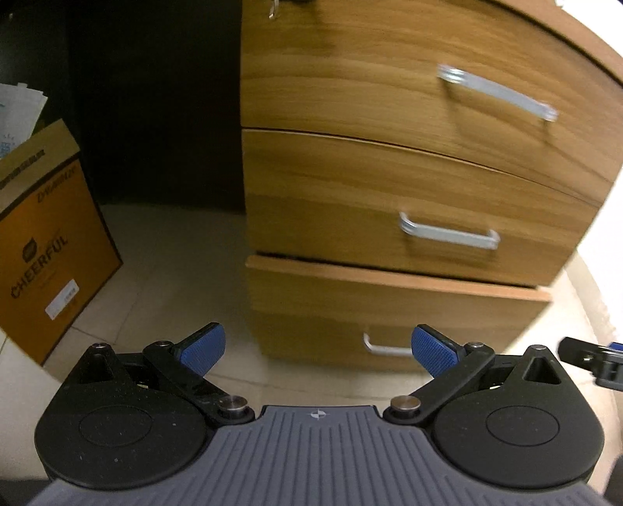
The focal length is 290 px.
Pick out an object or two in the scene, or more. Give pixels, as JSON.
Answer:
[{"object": "orange cardboard box", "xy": [43, 249]}]

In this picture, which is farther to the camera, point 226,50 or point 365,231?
point 226,50

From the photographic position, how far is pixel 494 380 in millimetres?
80

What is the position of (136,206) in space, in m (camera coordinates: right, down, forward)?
(-0.606, -0.165, 0.789)

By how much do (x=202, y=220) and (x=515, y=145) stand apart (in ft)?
2.496

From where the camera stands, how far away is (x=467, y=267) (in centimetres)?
30.6

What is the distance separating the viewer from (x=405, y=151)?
222 millimetres

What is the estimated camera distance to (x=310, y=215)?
278mm

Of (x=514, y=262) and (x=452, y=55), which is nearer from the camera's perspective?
(x=452, y=55)

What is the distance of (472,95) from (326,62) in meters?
0.114

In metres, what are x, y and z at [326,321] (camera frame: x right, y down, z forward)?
(0.002, 0.081, 0.365)

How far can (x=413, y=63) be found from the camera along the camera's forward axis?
16.9 centimetres

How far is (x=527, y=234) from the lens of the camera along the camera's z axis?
0.876 feet

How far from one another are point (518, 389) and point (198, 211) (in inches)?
33.99

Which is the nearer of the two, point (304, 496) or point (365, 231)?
point (304, 496)

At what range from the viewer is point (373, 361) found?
1.429 ft

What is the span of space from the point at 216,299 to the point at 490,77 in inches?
23.50

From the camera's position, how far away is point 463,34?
0.144 meters
